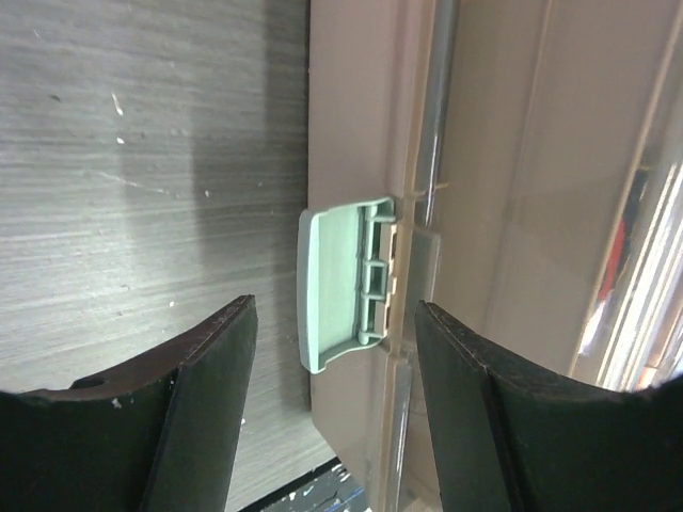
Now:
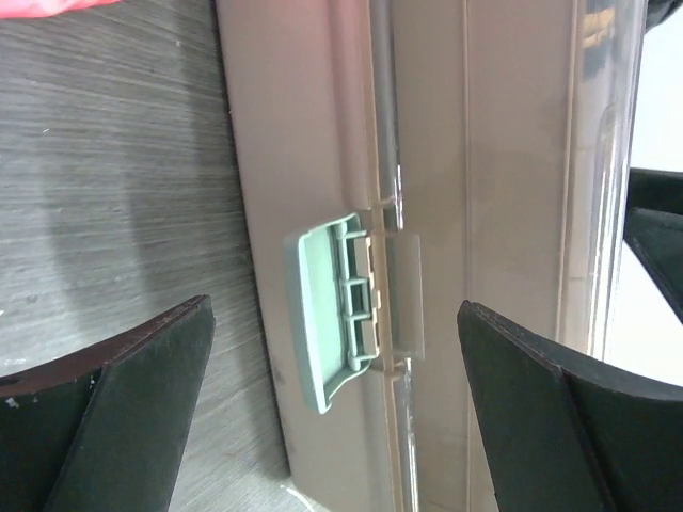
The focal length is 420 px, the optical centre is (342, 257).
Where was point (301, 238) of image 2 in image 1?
moved
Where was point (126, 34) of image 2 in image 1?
out of view
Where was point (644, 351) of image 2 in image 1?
out of view
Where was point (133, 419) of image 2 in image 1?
on the gripper
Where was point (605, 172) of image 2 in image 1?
moved
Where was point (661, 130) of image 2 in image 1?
out of view
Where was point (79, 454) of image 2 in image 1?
on the gripper
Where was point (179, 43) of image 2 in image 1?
out of view
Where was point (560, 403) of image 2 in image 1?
on the gripper
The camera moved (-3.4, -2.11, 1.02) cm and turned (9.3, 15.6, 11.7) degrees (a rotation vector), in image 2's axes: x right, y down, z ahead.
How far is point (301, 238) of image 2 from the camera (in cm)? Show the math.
Same point in image 1: it moved, so can't triangulate
Estimated depth ~ 17.7 cm
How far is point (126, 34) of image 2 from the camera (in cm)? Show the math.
Same point in image 1: out of view, so can't triangulate
Estimated depth ~ 20.5 cm
